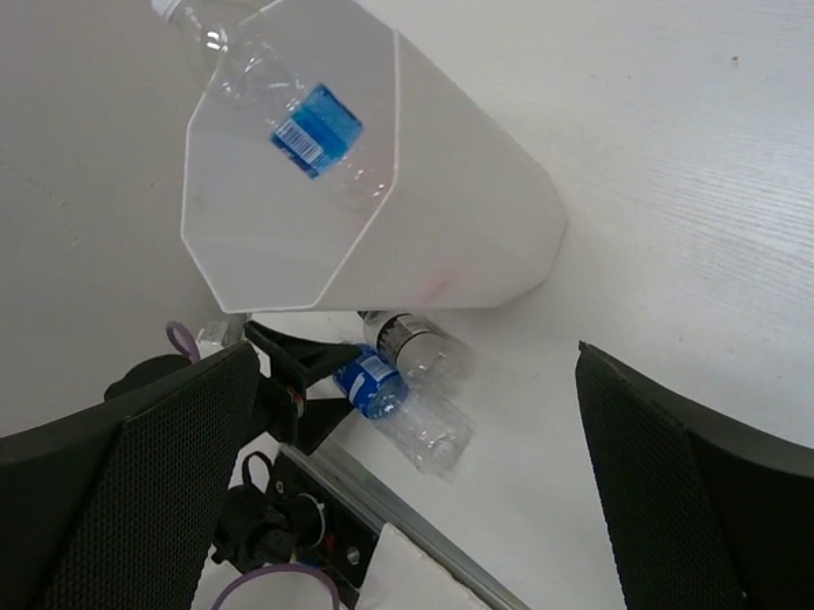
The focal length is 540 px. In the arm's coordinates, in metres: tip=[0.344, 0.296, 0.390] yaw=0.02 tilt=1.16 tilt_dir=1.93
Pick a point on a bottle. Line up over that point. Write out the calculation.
Bottle: pixel (241, 59)
Going straight down, the gripper lands at: (696, 371)
Offset right in the picture: about -0.225 m
Offset up in the picture: about 0.213 m
Picture right, in the arm's axes = (cos(yaw), sin(yaw)) = (cos(0.02), sin(0.02)) = (1.000, 0.020)
Picture up, in the arm's axes = (-sin(yaw), cos(yaw)) = (-0.020, 1.000)
Move = offset right * picture right + offset up * picture up = -0.225 * (1.000, 0.020) + 0.213 * (-0.020, 1.000) = (-0.229, 0.208) m
New position = tip + move = (0.344, 0.296) + (-0.229, 0.208) = (0.115, 0.504) m
Distance to move = sqrt((-0.229)^2 + 0.208^2) = 0.309 m
Lined up already (within 0.02 m)? 0.309 >= 0.02, so no
